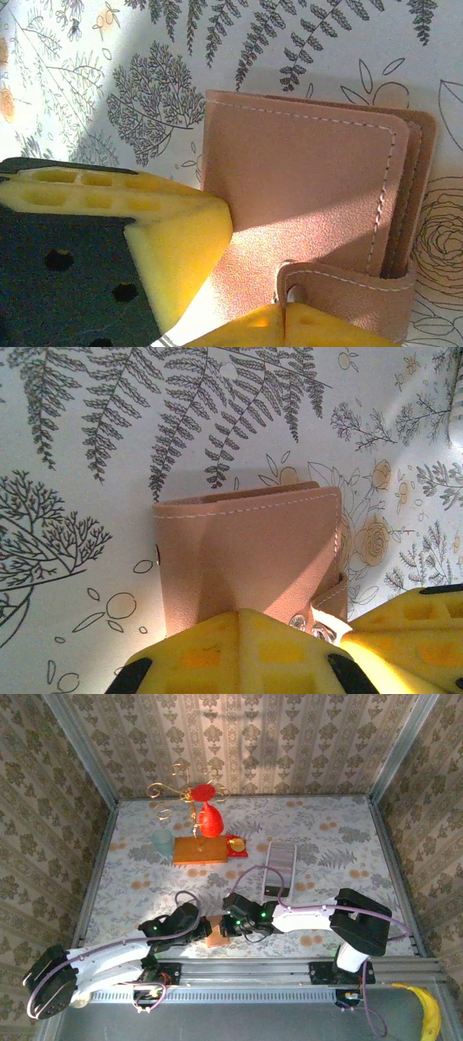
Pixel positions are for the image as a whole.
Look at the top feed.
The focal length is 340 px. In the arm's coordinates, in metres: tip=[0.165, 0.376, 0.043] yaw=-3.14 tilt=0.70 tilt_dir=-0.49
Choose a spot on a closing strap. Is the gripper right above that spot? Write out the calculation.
Closing strap: at (346, 289)
Where the gripper would land: (335, 285)
Gap right in the picture ≈ 0.014 m
Gap up in the picture ≈ 0.010 m
Picture right, in the arm's axes = (cos(yaw), sin(yaw)) = (cos(-3.14), sin(-3.14)) = (-1.000, -0.002)
Picture up, in the arm's axes = (-sin(yaw), cos(yaw)) = (0.002, -1.000)
Move = gap right × picture right + gap up × picture up = 0.014 × (-1.000, -0.002) + 0.010 × (0.002, -1.000) = (-0.014, -0.010) m
Goal = tip + move = (0.165, 0.376) + (-0.014, -0.010) = (0.151, 0.366) m
Distance to move = √((-0.014)² + (-0.010)²) = 0.017 m
Lined up (within 0.02 m)? 0.017 < 0.02, so yes
